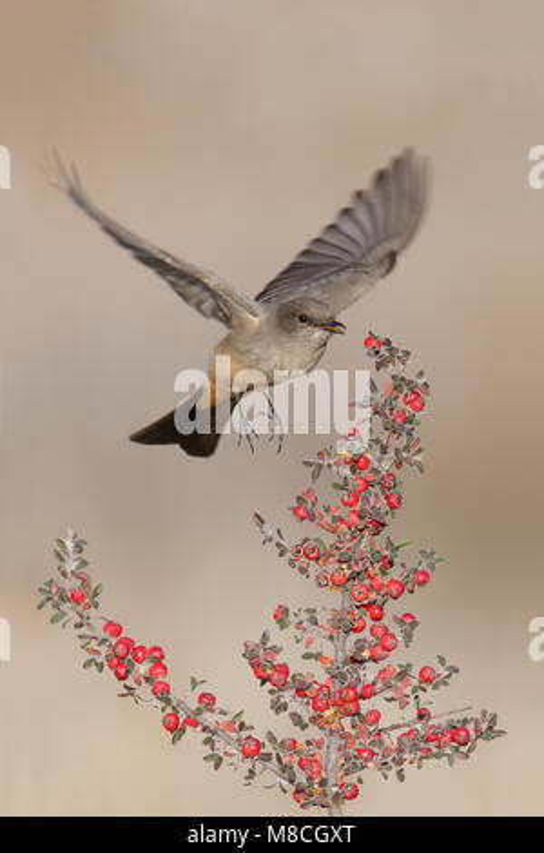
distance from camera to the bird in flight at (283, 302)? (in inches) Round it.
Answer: 33
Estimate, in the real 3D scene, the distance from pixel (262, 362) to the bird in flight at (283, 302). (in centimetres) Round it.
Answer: 3
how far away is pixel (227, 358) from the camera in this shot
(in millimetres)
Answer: 851
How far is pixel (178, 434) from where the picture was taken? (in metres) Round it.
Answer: 0.87
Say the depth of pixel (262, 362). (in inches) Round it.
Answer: 33
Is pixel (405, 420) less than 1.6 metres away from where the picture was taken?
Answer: yes
